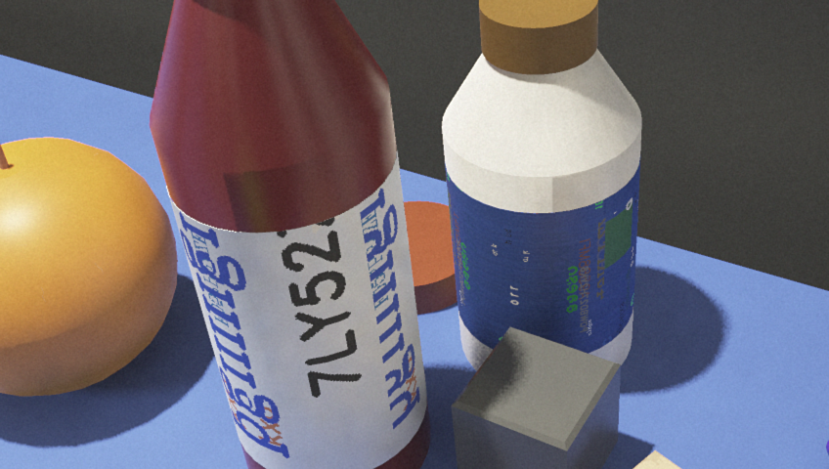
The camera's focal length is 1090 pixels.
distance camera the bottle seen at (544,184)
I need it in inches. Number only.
10.9
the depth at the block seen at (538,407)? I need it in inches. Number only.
11.0
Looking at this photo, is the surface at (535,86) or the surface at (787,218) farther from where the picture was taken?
surface at (787,218)
